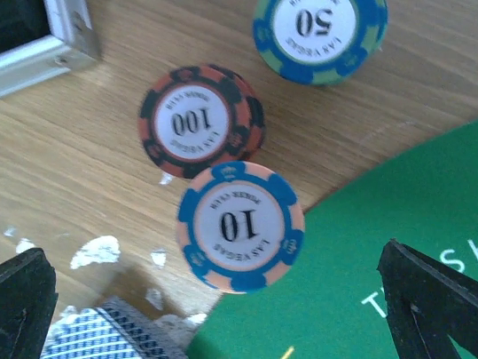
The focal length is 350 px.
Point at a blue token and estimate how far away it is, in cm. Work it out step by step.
Pixel: (241, 220)
Edge pixels: (216, 166), (264, 286)
Size in the image = √((264 − 216)² + (286 − 166)²) = 129 px
Actual size ≈ 4.0 cm
Distance from the camera = focal length × actual size ÷ size in the image = 350 × 4.0 ÷ 129 = 10.9 cm
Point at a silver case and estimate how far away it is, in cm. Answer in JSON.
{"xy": [67, 50], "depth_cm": 14.7}
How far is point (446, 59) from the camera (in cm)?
14.6
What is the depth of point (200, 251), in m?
0.11
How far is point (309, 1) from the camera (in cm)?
11.2
